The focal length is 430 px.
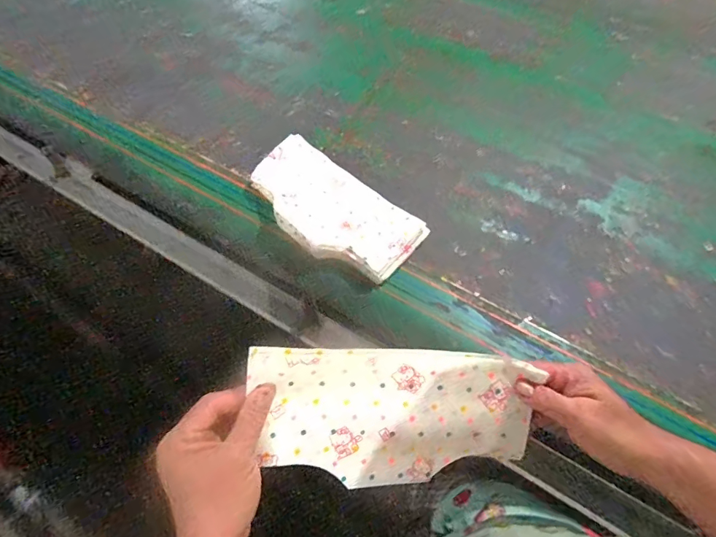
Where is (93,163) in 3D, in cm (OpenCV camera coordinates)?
(-48.3, -19.3, 78.7)

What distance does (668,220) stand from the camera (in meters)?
0.675

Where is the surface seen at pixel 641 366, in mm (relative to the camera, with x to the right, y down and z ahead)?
(381, 132, 578)

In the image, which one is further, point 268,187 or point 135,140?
point 135,140

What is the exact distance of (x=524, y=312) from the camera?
617 millimetres

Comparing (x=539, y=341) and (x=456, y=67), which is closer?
(x=539, y=341)

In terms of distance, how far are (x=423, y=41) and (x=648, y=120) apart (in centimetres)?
47.7

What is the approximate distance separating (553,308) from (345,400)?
14.31 inches

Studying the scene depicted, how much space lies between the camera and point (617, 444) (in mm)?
374

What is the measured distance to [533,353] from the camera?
58.7 cm

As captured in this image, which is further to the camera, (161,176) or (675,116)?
(675,116)

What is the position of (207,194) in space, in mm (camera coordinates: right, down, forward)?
(-256, -126, 732)

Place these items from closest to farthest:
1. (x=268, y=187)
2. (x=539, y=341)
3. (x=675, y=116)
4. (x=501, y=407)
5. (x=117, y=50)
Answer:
(x=501, y=407), (x=539, y=341), (x=268, y=187), (x=675, y=116), (x=117, y=50)

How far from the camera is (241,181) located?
0.752 m

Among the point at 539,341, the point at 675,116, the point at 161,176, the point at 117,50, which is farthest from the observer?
the point at 117,50

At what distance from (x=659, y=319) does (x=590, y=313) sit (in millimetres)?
101

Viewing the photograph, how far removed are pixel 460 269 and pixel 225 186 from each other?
0.421 meters

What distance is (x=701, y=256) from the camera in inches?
25.49

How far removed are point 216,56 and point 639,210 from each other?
0.899 meters

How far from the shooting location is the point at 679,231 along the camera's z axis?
663 millimetres

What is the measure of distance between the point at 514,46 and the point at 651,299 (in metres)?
0.604

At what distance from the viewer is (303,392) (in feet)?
1.327

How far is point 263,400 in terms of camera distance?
0.379m
